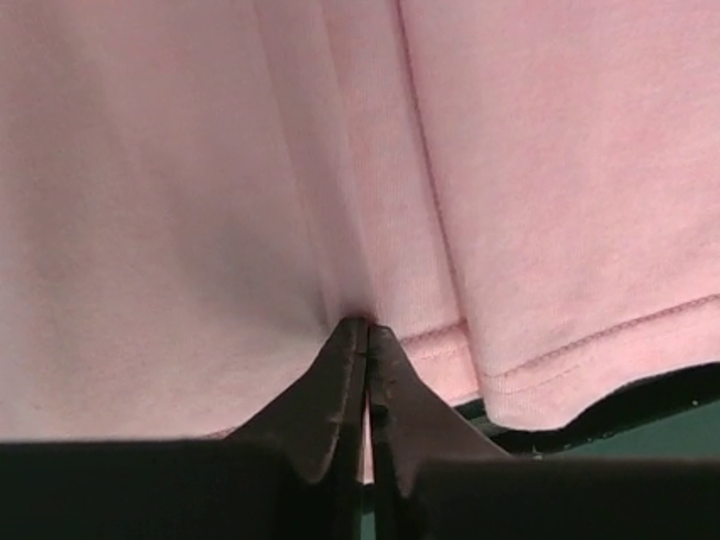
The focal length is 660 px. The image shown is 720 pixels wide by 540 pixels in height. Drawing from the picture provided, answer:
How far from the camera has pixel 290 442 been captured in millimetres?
81

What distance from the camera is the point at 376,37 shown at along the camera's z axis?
0.361 feet

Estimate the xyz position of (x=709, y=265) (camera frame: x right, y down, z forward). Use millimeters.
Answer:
(82, -1, 152)

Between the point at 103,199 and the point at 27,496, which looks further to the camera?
the point at 103,199

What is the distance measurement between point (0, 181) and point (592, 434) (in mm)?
170

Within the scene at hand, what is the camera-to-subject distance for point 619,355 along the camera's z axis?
0.527ft

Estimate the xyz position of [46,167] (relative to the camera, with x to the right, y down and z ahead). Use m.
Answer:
(-0.054, -0.017, 0.113)

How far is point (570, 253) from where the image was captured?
142 millimetres

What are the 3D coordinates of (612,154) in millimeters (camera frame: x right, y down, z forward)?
(51, -23, 131)

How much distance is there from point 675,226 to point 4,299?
5.49 inches

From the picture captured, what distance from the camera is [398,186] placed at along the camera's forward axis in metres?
0.128

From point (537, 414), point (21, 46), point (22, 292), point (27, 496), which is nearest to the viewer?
point (27, 496)

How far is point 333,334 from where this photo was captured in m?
0.133

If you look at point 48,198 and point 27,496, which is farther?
point 48,198

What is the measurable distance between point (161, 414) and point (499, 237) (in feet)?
0.277

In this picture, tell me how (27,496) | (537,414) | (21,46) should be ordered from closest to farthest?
(27,496), (21,46), (537,414)

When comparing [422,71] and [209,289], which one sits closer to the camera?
[422,71]

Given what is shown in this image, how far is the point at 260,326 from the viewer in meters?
0.141

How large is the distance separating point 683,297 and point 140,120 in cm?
12.7

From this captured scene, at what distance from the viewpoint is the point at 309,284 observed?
0.451 feet

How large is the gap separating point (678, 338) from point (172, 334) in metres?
0.120

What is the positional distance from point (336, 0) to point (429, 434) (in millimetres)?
69

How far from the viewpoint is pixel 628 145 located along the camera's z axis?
0.428 feet
